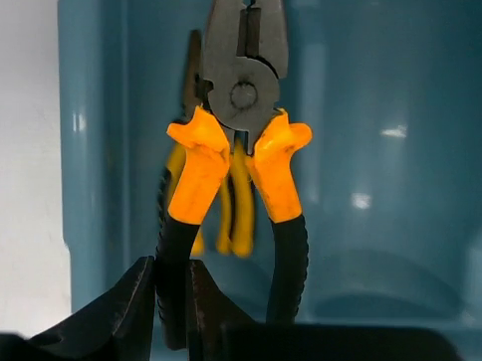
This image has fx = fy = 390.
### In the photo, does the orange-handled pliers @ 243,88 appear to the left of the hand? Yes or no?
No.

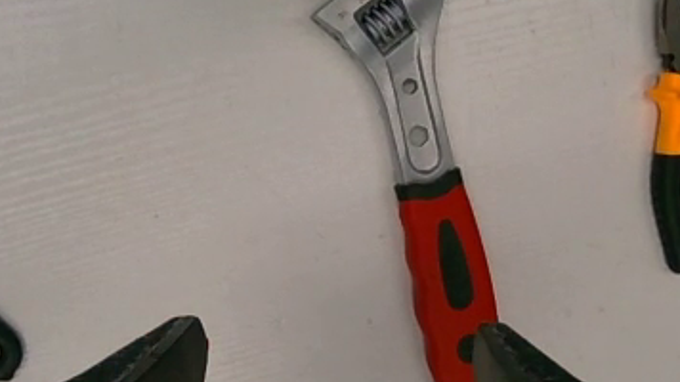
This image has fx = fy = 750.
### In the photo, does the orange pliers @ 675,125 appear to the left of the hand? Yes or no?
No.

